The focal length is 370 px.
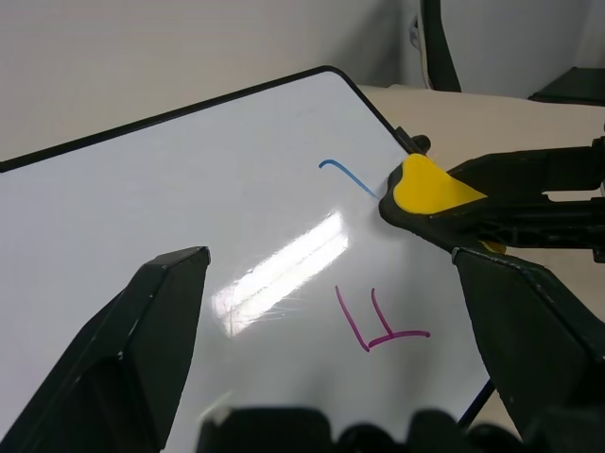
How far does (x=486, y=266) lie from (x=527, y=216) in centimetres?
9.7

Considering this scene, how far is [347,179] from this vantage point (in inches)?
8.35

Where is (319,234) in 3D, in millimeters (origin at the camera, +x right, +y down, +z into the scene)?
(9, 3, 191)

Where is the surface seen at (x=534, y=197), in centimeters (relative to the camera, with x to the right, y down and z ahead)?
(10.9, -1.4, 17.3)

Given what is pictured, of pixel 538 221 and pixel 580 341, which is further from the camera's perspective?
pixel 538 221

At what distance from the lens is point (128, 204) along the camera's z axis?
167 millimetres

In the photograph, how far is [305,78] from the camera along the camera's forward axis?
0.239m

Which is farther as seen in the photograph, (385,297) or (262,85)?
(262,85)

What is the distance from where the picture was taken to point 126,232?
161 mm

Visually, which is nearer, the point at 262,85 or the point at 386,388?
the point at 386,388

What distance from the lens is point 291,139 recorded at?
0.213 m

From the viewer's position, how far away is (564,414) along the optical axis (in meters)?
0.052

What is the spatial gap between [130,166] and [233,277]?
2.84 inches

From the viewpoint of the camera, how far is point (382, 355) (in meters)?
0.172

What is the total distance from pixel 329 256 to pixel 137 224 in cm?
9.0

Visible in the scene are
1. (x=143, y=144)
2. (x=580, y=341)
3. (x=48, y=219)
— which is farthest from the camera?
(x=143, y=144)

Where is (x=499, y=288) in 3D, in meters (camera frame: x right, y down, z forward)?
(0.044, 0.013, 0.082)

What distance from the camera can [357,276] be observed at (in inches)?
7.33

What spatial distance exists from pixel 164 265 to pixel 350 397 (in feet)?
0.377

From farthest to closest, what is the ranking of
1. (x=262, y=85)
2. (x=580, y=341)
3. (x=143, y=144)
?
1. (x=262, y=85)
2. (x=143, y=144)
3. (x=580, y=341)

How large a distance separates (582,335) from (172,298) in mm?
75

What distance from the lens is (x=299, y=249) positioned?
184mm

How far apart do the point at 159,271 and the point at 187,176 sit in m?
0.115
